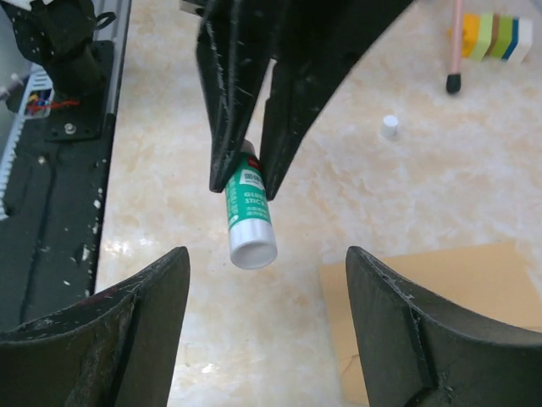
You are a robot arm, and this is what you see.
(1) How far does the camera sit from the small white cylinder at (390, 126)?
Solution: 46.3 cm.
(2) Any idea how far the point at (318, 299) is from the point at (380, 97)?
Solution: 30.8 cm.
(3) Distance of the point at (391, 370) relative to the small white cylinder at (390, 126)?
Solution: 41.6 cm.
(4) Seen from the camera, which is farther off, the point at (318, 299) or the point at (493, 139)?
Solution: The point at (493, 139).
